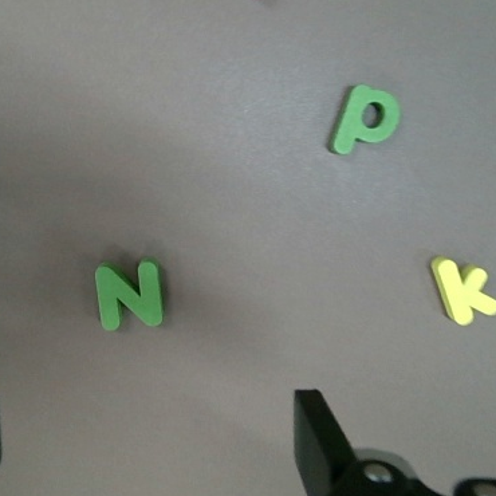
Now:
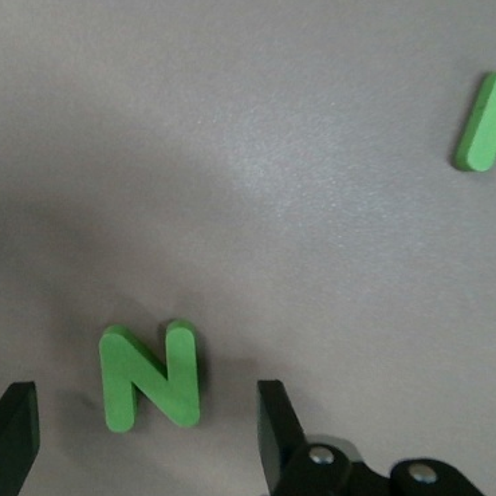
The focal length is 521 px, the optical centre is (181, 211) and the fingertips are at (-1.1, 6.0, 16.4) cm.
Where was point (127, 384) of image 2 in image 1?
[114, 300]
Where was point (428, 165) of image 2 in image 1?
[310, 149]
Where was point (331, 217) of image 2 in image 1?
[247, 186]
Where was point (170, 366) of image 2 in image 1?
[142, 287]
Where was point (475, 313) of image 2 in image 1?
[348, 249]
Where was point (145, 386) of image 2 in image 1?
[126, 300]
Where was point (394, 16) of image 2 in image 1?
[285, 49]
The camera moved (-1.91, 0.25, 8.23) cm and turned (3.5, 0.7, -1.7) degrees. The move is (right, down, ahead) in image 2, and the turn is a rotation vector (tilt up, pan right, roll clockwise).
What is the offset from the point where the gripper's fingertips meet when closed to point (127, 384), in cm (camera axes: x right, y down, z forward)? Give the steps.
Same point in image 1: (114, 300)
Lens distortion: small
With the camera's turn undone = (114, 300) rotated by (-3.5, -0.7, 1.7) degrees = (104, 331)
Shift in y = 331 - 384 = -53 px
Pixels from centre = 331 - 211 = 120 px
Depth = (focal length * move down - pixels from centre * move ahead) / shift = (521 * 0.25 - 120 * 8.23) / (-53) = (130.25 - 987.6) / (-53) = -857.35 / (-53) = 16.2 cm
Right of the camera = (x - centre x) * depth / focal length = (127 - 181) * 16.2 / 521 = -1.7 cm
Down from the camera = (y - centre y) * depth / focal length = (384 - 211) * 16.2 / 521 = 5.4 cm
Offset = (right, down, depth) - fingertips = (-1.7, 5.4, 16.2) - (-1.1, 6.0, 16.4) = (-0.6, -0.6, -0.2) cm
Would closing now pinch that exact spot? yes
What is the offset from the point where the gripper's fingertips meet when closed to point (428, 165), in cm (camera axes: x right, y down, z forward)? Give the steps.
Same point in image 1: (310, 149)
Lens distortion: small
With the camera's turn undone = (310, 149) rotated by (-3.5, -0.7, 1.7) degrees = (304, 185)
Shift in x = 304 - 428 = -124 px
Pixels from centre = 304 - 181 = 123 px
Depth = (focal length * move right - pixels from centre * move ahead) / shift = (521 * (-1.91) - 123 * 8.23) / (-124) = (-995.11 - 1012.29) / (-124) = -2007.4 / (-124) = 16.2 cm
Right of the camera = (x - centre x) * depth / focal length = (428 - 181) * 16.2 / 521 = 7.7 cm
Down from the camera = (y - centre y) * depth / focal length = (165 - 211) * 16.2 / 521 = -1.4 cm
Offset = (right, down, depth) - fingertips = (7.7, -1.4, 16.2) - (-1.1, 6.0, 16.4) = (8.8, -7.4, -0.2) cm
Would closing now pinch that exact spot? no
